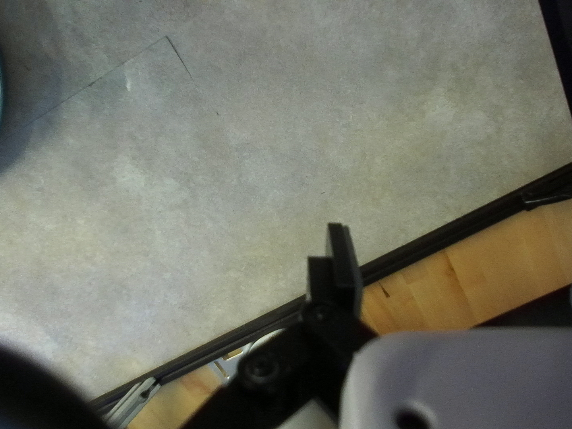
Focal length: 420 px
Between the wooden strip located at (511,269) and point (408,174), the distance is 0.18 m.
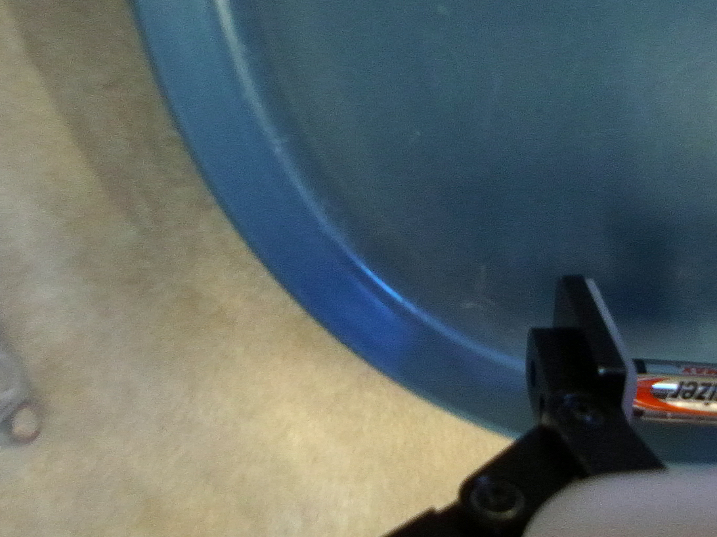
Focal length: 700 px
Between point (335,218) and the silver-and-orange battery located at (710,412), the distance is 0.10 m.
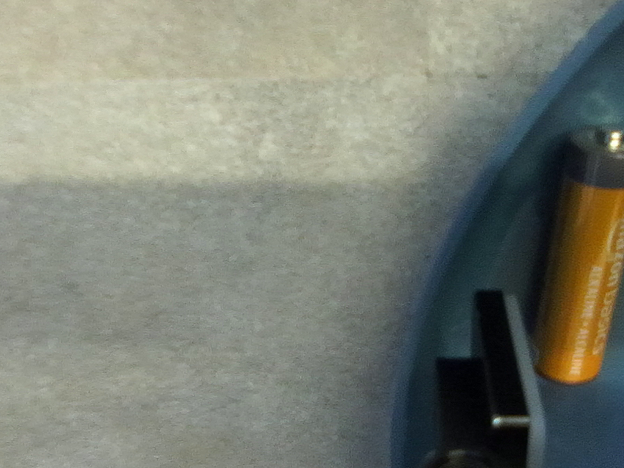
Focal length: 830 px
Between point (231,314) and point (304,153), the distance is 0.04 m.
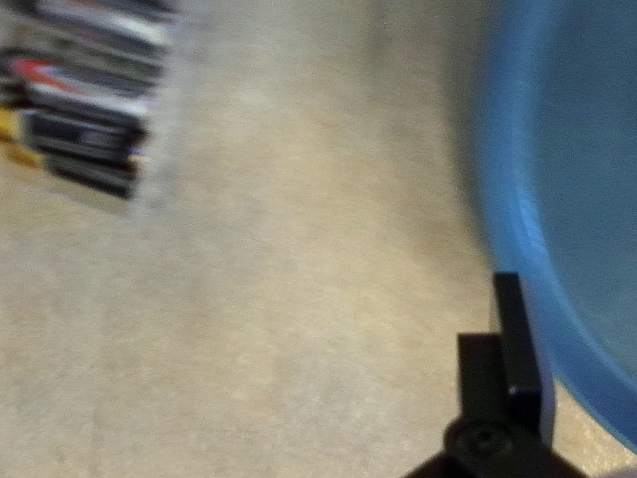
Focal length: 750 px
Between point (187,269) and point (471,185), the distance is 0.10 m.
